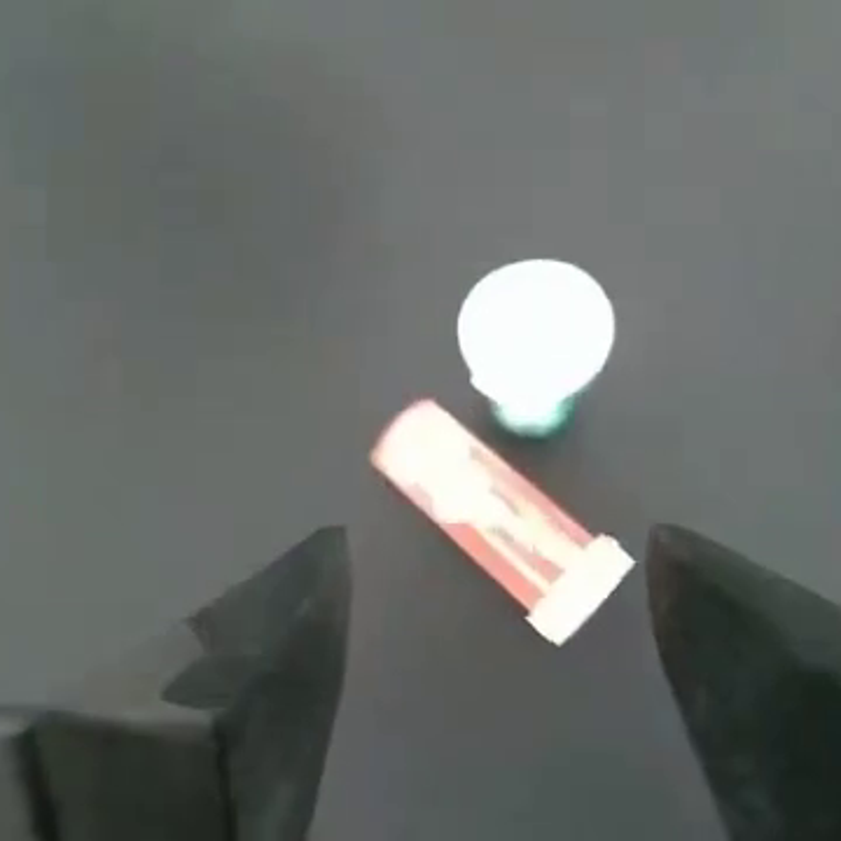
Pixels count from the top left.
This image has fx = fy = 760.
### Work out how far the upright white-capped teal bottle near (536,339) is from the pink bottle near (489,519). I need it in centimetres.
Approx. 6 cm

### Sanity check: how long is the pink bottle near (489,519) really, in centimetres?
Approx. 7 cm

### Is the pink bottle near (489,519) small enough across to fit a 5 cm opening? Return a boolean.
True

